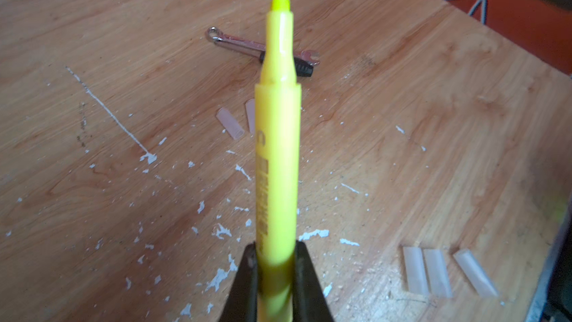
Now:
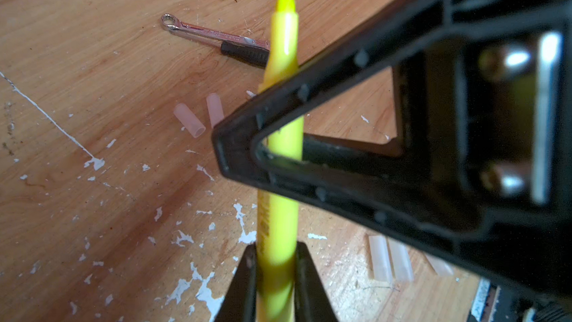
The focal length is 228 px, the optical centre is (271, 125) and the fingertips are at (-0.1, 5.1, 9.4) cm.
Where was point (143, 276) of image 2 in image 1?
[187, 262]
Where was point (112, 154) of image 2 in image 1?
[163, 150]
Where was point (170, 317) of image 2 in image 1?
[209, 302]
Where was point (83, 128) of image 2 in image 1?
[140, 126]
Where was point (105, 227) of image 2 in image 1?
[156, 215]
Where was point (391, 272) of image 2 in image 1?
[427, 286]
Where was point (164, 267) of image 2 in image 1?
[205, 256]
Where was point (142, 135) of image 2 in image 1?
[188, 135]
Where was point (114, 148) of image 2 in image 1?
[165, 145]
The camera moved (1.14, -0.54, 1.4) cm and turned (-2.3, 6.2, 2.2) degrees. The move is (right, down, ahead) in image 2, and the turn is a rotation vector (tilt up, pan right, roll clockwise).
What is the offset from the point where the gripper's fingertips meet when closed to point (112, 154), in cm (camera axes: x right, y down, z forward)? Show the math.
In image 1: (163, 150)
Lens distortion: small
Without the rotation = (163, 150) rotated by (2.3, -6.2, -2.2) degrees = (133, 147)
Shift in x = 133 - 112 = 21 px
Pixels from centre = 133 - 271 = -138 px
Depth = (focal length × move right - pixels from centre × move ahead) / shift = (228 × 1.14 - (-138) × 1.4) / 21 = (259.92 - (-193.2)) / 21 = 453.12 / 21 = 21.6 cm
Right of the camera ≈ -15.2 cm
Down from the camera ≈ 2.5 cm
Offset = (right, down, depth) - fingertips = (-15.2, 2.5, 21.6) - (-0.1, 5.1, 9.4) = (-15.1, -2.6, 12.2) cm
Between the fingers? no
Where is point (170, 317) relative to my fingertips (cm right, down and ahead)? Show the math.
In image 1: (209, 302)
Lens distortion: small
Without the rotation = (209, 302) rotated by (2.3, -6.2, -2.2) degrees = (191, 296)
Shift in x = 191 - 170 = 21 px
Pixels from centre = 191 - 271 = -80 px
Depth = (focal length × move right - pixels from centre × move ahead) / shift = (228 × 1.14 - (-80) × 1.4) / 21 = (259.92 - (-112)) / 21 = 371.92 / 21 = 17.7 cm
Right of the camera ≈ -7.9 cm
Down from the camera ≈ 14.0 cm
Offset = (right, down, depth) - fingertips = (-7.9, 14.0, 17.7) - (-0.1, 5.1, 9.4) = (-7.8, 8.9, 8.3) cm
Between the fingers? no
